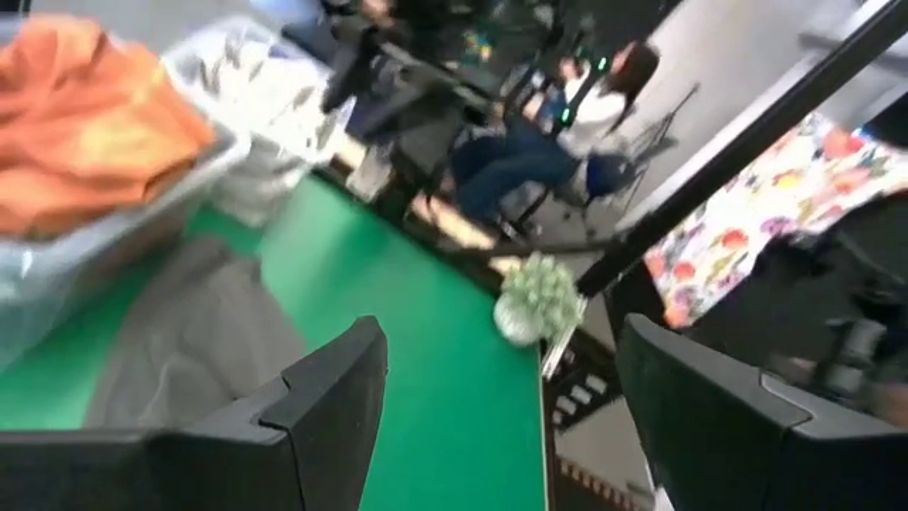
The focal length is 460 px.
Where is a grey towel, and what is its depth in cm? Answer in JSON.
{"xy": [209, 341], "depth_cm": 45.3}
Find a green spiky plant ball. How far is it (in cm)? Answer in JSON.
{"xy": [536, 288], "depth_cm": 83.9}
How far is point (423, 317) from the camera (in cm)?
72.8
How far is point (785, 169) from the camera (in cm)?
273.9
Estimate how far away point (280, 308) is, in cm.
54.9
